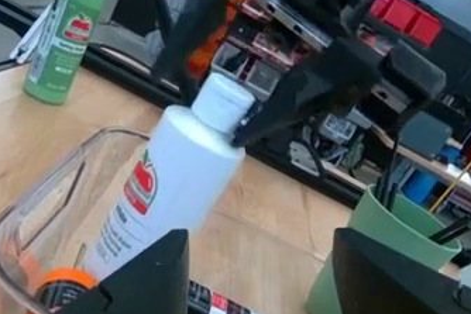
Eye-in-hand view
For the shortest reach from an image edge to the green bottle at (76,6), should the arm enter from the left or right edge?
Left
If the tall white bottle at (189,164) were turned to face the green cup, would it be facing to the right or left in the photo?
Right
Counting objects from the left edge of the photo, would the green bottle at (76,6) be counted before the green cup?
Yes
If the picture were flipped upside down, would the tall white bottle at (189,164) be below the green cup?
Yes
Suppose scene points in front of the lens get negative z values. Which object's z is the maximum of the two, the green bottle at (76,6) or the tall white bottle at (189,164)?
The tall white bottle
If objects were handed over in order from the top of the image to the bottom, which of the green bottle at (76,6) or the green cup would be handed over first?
The green bottle
